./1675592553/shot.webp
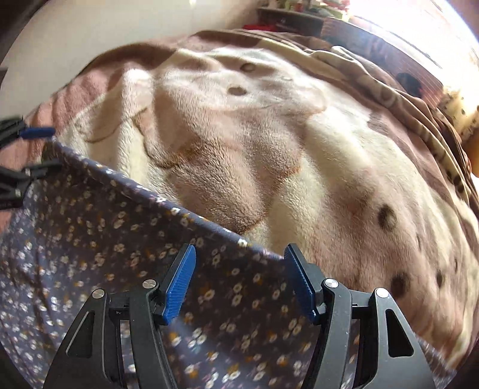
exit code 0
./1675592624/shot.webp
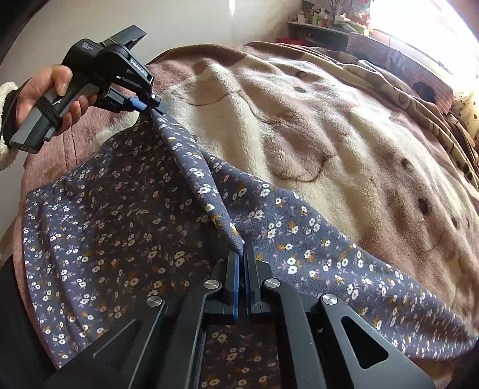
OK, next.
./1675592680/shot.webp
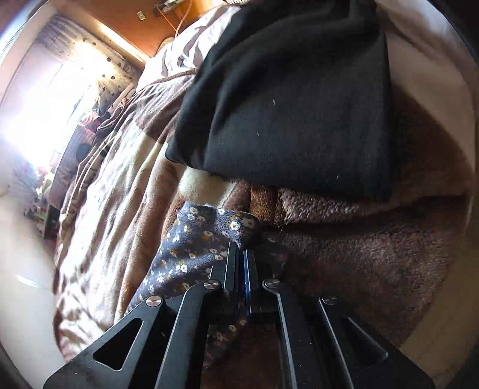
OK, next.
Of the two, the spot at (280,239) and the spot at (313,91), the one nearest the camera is the spot at (313,91).
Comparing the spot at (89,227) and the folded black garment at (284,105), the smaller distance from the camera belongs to the folded black garment at (284,105).
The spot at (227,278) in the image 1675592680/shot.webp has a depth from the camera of 9 cm.
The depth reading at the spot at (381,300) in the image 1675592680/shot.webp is 8 cm.
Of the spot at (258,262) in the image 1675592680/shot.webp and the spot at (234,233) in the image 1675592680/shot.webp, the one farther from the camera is the spot at (234,233) in the image 1675592680/shot.webp.
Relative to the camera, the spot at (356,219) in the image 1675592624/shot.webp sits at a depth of 18 cm.
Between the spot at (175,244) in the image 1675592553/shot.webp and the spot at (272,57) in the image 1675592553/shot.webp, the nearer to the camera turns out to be the spot at (175,244) in the image 1675592553/shot.webp.
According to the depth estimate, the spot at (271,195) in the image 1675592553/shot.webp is 18 cm from the camera.
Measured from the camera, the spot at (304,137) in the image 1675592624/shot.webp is 25 cm away.
